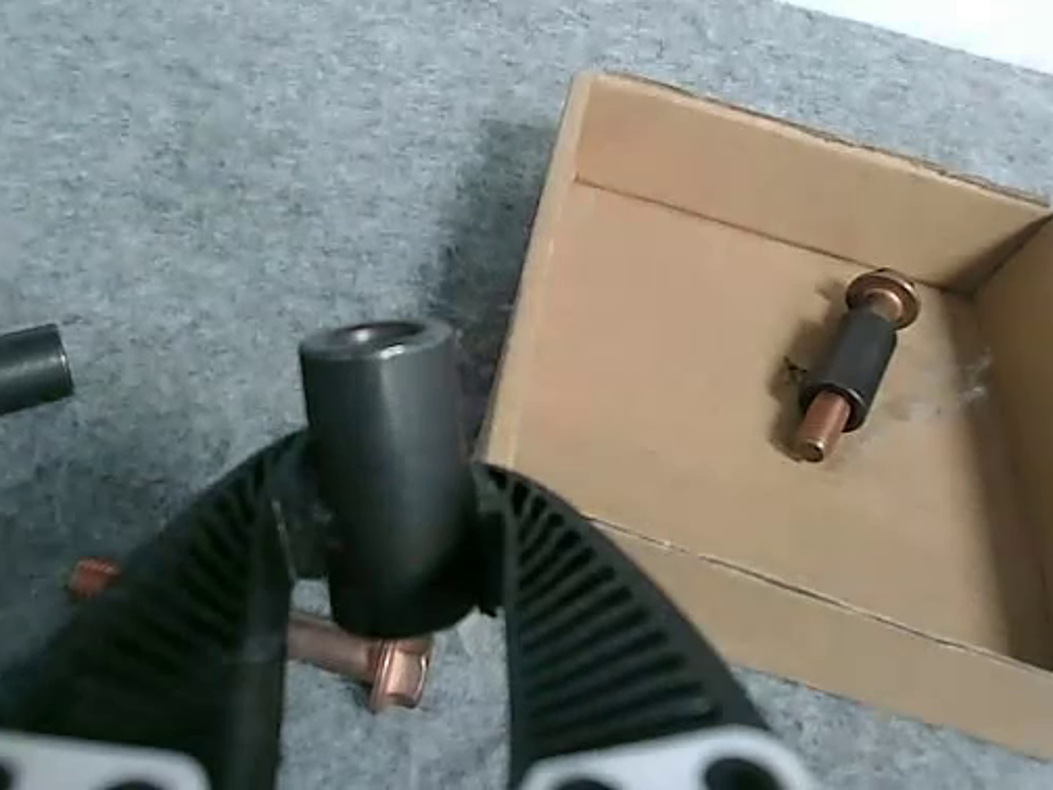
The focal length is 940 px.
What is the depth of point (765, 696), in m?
0.20
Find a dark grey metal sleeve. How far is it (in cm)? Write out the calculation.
Pixel: (377, 381)
Edges: (373, 325), (413, 634)
Span in the image = √((413 - 373)² + (634 - 325)²) = 312 px
Real span ≈ 3.8 cm
Distance = focal length × real span / span in the image = 940 × 3.8 / 312 = 11.4 cm
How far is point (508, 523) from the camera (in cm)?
11.0
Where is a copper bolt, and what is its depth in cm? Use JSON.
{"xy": [387, 665], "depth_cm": 18.8}
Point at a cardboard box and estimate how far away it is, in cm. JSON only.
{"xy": [907, 575], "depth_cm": 23.0}
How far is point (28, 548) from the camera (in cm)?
19.5
